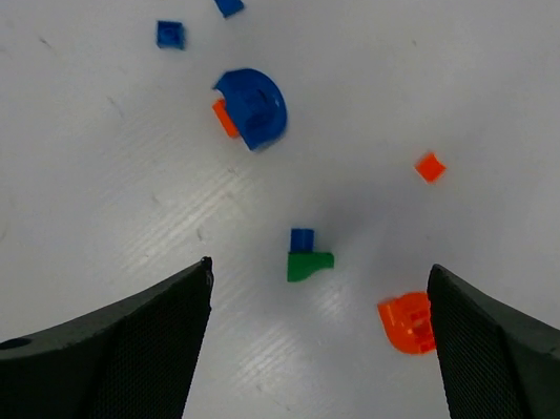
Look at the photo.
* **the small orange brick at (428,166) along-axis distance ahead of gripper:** 0.14 meters.
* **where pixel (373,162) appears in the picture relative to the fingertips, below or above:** Above.
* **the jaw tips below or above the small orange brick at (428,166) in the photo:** Below.
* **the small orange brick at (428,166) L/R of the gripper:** Right.
